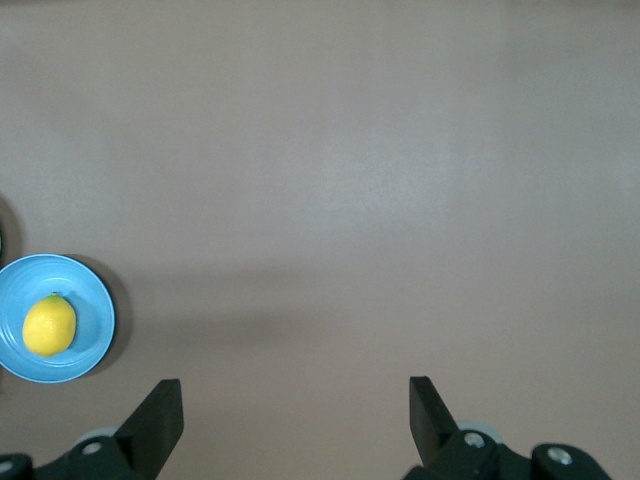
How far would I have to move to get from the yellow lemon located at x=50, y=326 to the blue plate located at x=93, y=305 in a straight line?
64 millimeters
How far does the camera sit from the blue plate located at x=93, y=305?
594 millimeters
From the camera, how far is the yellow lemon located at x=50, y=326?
541 millimeters
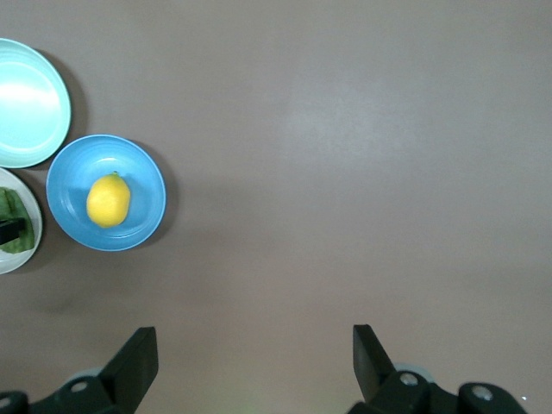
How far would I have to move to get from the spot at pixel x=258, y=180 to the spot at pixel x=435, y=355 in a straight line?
485 millimeters
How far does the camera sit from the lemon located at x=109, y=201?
520 millimeters
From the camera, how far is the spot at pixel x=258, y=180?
584 millimeters
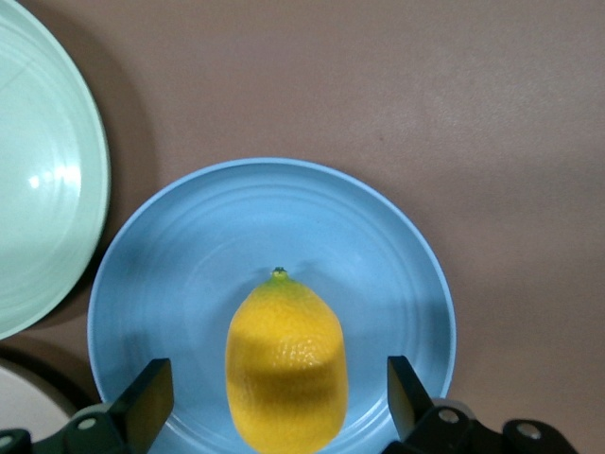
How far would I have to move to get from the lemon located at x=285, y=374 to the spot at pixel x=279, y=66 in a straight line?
159 millimeters
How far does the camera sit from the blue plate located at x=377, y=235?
196 millimeters
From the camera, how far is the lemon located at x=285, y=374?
154 millimeters
